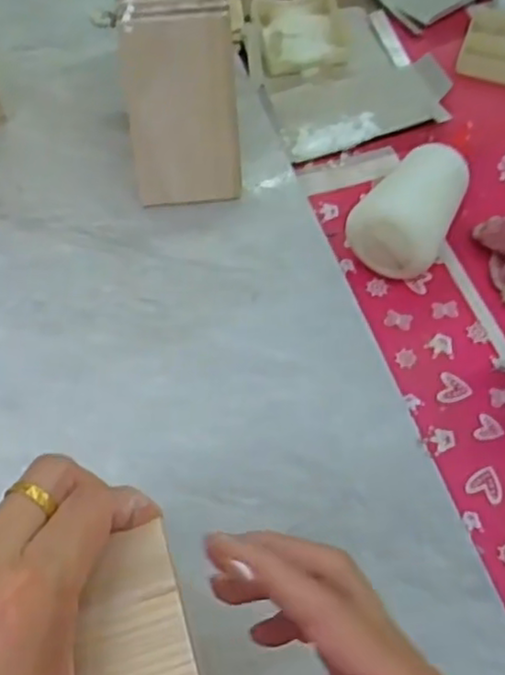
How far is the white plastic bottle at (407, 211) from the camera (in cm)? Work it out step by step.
Edges: (363, 264), (466, 161)
Actual size ≈ 10.4 cm
Size in pixels = √((466 - 363)² + (264 - 161)²) = 146 px
Focal length ≈ 710 px
Depth = focal length · actual size / size in pixels = 710 · 10.4 / 146 = 50.6 cm
